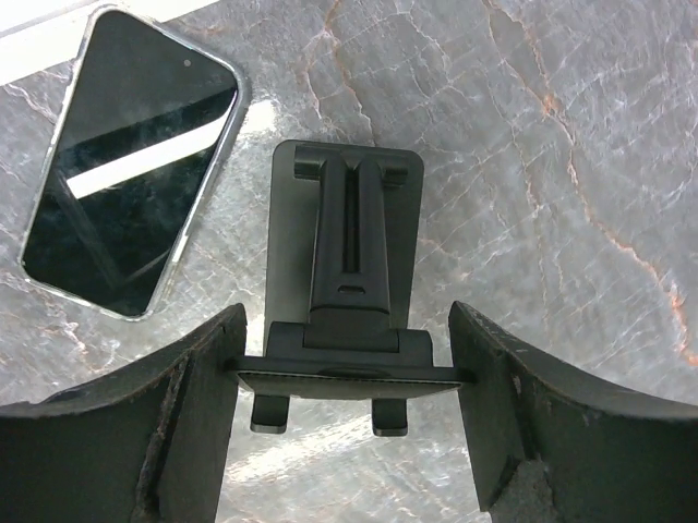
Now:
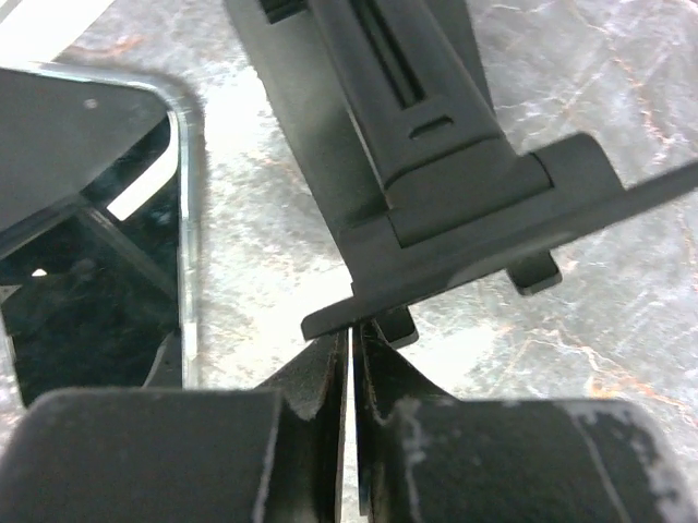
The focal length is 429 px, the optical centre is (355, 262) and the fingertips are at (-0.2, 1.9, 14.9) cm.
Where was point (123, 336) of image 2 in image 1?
[131, 228]
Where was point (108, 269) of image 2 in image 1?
[146, 175]
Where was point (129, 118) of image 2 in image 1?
[207, 80]
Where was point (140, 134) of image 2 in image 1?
[211, 93]
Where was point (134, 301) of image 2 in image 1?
[152, 204]
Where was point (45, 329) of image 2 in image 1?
[73, 203]
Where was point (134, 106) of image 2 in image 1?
[215, 75]
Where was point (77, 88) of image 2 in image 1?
[183, 51]
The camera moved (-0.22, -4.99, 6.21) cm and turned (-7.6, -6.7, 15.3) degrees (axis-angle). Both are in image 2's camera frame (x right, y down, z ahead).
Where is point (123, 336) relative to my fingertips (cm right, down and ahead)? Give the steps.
In image 1: (131, 228)
Lens distortion: small
With the camera's turn undone = (131, 228) rotated by (7.6, 6.7, -15.3) degrees = (181, 226)
Shift in y = 226 - 336 = -110 px
Pixels from centre = 226 - 262 = -36 px
Depth = (focal length * move down - pixels from centre * move ahead) / shift = (429 * (-4.99) - (-36) * 6.21) / (-110) = (-2140.71 - (-223.56)) / (-110) = -1917.15 / (-110) = 17.4 cm
Right of the camera = (x - centre x) * depth / focal length = (123 - 355) * 17.4 / 429 = -9.4 cm
Down from the camera = (y - centre y) * depth / focal length = (336 - 262) * 17.4 / 429 = 3.0 cm
Offset = (right, down, depth) - fingertips = (-9.4, 3.0, 17.4) - (-0.2, 1.9, 14.9) = (-9.2, 1.1, 2.5) cm
Would the fingertips close on that exact spot? no
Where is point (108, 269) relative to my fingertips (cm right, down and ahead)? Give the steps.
In image 1: (146, 175)
Lens distortion: small
With the camera's turn undone = (146, 175) rotated by (7.6, 6.7, -15.3) degrees = (178, 172)
Shift in y = 172 - 269 = -97 px
Pixels from centre = 172 - 262 = -90 px
Depth = (focal length * move down - pixels from centre * move ahead) / shift = (429 * (-4.99) - (-90) * 6.21) / (-97) = (-2140.71 - (-558.9)) / (-97) = -1581.81 / (-97) = 16.3 cm
Right of the camera = (x - centre x) * depth / focal length = (108 - 355) * 16.3 / 429 = -9.4 cm
Down from the camera = (y - centre y) * depth / focal length = (269 - 262) * 16.3 / 429 = 0.3 cm
Offset = (right, down, depth) - fingertips = (-9.4, 0.3, 16.3) - (-0.2, 1.9, 14.9) = (-9.2, -1.6, 1.4) cm
Would the fingertips close on that exact spot? no
